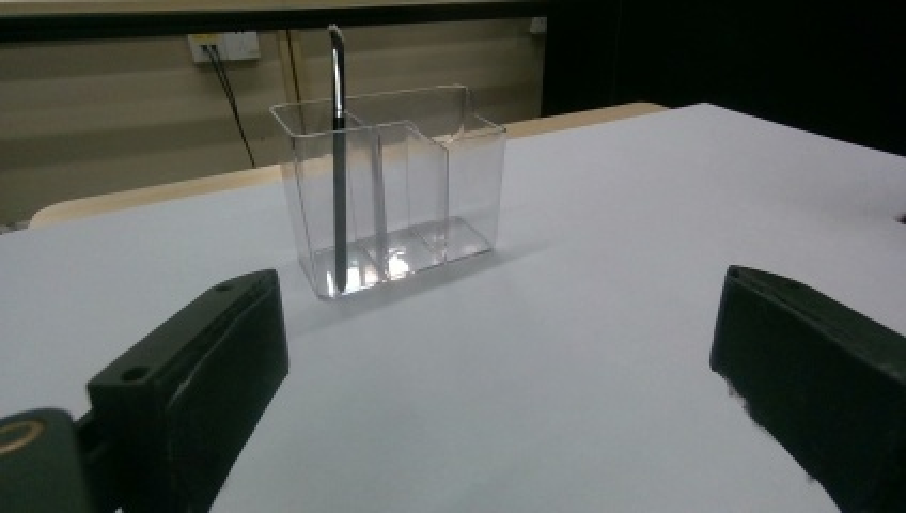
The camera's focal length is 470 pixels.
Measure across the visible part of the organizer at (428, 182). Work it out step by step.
Real size ≈ 11.5 cm
Edges: (383, 94), (416, 273)
Apparent size = √((416 - 383)² + (273 - 94)²) = 182 px
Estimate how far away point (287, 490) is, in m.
0.181
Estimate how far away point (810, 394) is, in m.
0.070
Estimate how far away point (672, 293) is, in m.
0.291
